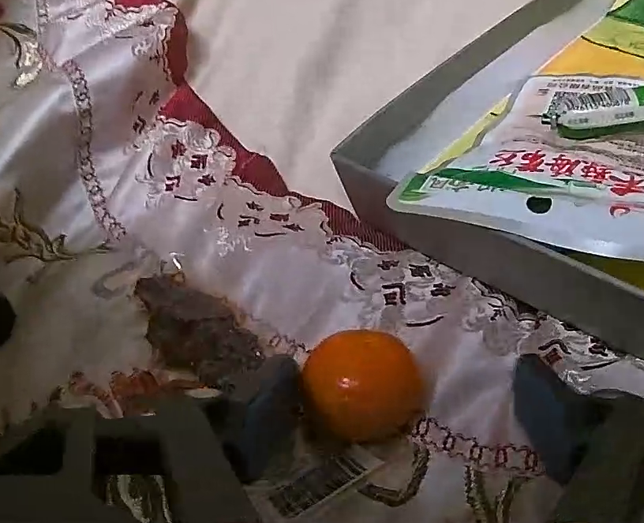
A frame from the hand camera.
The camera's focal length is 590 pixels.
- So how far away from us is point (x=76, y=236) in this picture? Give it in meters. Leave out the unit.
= 0.275
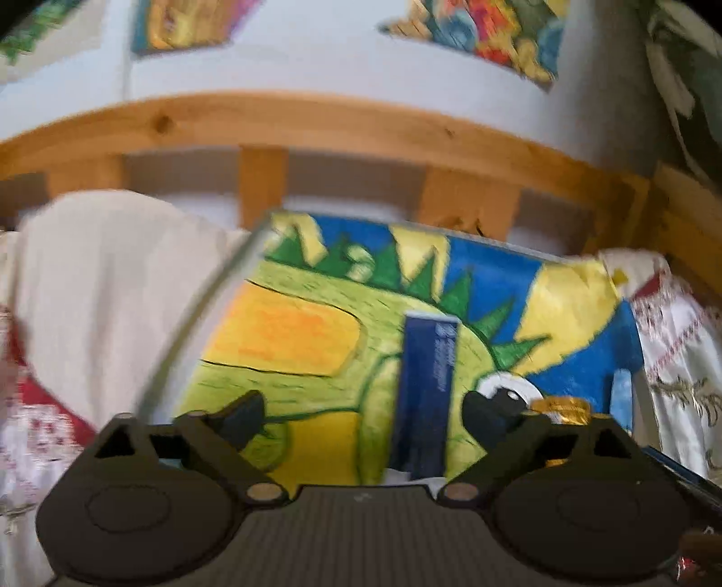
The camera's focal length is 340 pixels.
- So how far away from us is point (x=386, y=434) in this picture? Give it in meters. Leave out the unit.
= 0.205
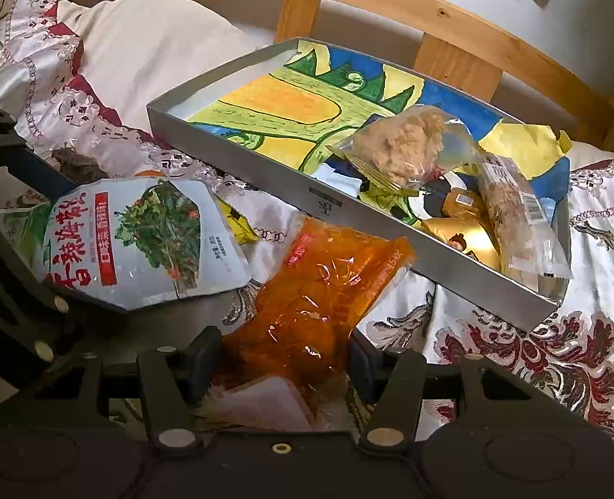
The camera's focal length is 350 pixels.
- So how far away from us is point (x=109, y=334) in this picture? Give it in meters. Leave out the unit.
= 0.145
